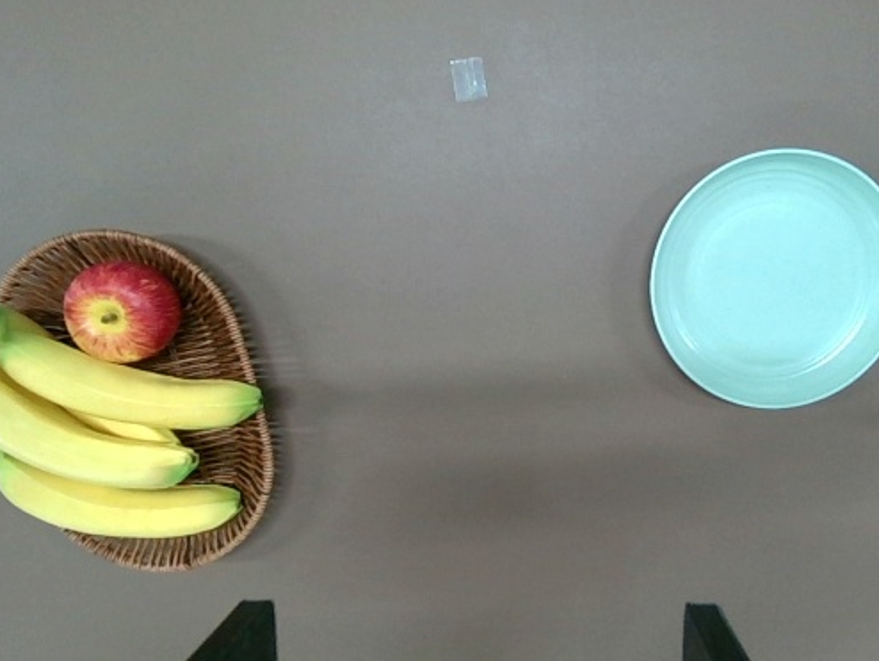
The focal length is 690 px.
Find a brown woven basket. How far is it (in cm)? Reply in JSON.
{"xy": [209, 348], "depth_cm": 54.4}
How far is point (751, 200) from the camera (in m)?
0.52
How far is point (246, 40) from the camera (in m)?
0.51
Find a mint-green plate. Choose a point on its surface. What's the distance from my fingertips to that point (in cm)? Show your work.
Where the fingertips would meet: pixel (481, 618), depth ≈ 16.4 cm
Mint-green plate: pixel (782, 259), depth ≈ 53.3 cm
Ahead = object depth - fingertip depth = 53.3 - 16.4 = 36.9 cm
Right of the fingertips ≈ 20.9 cm
Down from the fingertips ≈ -13.8 cm
Straight-line distance = sqrt(ahead^2 + right^2 + down^2) = sqrt(36.9^2 + 20.9^2 + (-13.8)^2) = 44.6 cm
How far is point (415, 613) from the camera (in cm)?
59.7
